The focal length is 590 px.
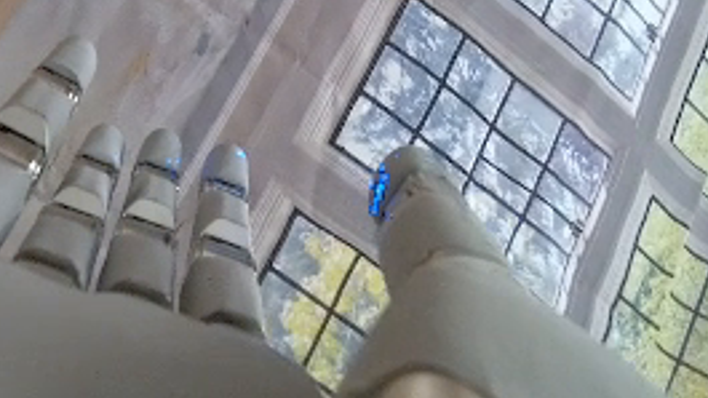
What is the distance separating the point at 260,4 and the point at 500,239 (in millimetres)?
312

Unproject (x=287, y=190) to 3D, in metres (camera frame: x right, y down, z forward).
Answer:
(-0.062, -0.007, 0.536)

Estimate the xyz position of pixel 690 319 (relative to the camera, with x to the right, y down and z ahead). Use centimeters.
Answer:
(34.5, 11.7, 79.7)

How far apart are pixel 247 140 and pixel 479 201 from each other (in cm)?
23.6

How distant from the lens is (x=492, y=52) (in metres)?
0.65

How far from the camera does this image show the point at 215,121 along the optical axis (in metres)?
0.51

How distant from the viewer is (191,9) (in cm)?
51.9

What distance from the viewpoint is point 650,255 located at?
74.3 centimetres

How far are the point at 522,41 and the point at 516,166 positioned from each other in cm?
11.9

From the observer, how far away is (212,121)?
1.685 feet

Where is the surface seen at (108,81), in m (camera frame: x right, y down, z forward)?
(-0.212, -0.095, 0.480)

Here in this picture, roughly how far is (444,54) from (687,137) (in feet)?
1.04

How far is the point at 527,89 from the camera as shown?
66.6 centimetres

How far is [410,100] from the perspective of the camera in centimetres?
59.9

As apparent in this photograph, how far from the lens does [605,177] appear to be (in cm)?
71.0

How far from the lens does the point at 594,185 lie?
2.303 feet
